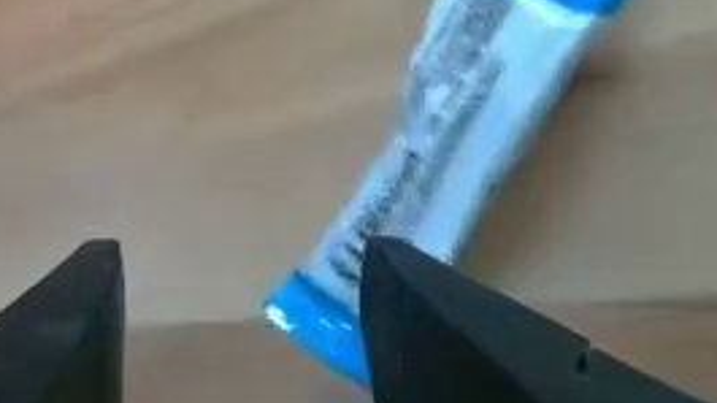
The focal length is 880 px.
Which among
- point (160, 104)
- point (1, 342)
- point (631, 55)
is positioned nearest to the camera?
point (1, 342)

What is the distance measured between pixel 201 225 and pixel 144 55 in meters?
0.050

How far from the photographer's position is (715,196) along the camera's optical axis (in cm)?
16.3

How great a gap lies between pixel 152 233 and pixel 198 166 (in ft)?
0.077

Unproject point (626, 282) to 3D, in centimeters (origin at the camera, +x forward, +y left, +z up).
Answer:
(17.1, -4.6, -1.4)

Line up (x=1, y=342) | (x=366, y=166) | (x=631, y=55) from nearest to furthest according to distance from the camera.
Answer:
1. (x=1, y=342)
2. (x=631, y=55)
3. (x=366, y=166)

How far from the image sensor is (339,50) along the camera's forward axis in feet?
0.654

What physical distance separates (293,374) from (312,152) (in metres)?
0.051

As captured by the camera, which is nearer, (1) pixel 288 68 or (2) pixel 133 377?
(1) pixel 288 68

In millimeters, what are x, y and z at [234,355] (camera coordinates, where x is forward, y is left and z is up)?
(215, 31, -37)

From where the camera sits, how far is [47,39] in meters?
0.249

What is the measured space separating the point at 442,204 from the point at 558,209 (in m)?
0.023

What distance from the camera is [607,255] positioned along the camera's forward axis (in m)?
0.172

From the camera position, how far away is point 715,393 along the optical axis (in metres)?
0.164

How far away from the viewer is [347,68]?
0.650 feet

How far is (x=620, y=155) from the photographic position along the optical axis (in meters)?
0.171

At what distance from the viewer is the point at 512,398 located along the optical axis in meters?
0.074

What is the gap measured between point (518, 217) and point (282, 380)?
0.220 feet

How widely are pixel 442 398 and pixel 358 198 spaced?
98mm

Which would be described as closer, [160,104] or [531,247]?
[531,247]

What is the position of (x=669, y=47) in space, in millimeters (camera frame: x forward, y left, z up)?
(166, -53, 28)

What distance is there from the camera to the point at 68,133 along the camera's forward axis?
0.800 ft

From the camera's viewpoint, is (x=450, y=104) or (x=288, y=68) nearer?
(x=450, y=104)
